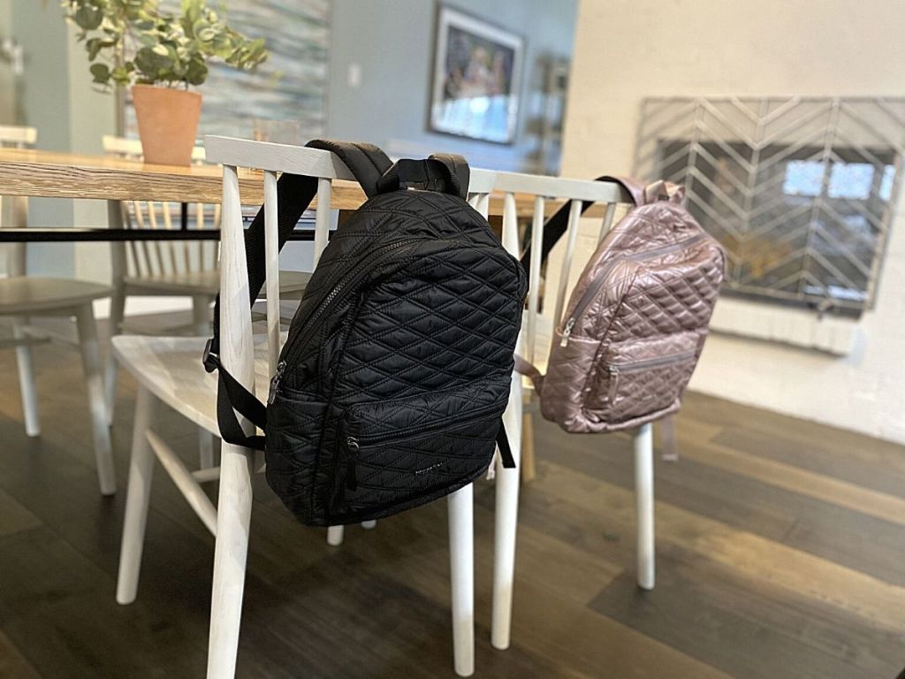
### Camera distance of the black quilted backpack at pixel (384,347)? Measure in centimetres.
116.0 centimetres

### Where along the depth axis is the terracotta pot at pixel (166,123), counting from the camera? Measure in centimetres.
168.7 centimetres

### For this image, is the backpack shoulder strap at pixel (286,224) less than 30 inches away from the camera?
Nope

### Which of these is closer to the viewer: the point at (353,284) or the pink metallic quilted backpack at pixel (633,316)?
The point at (353,284)

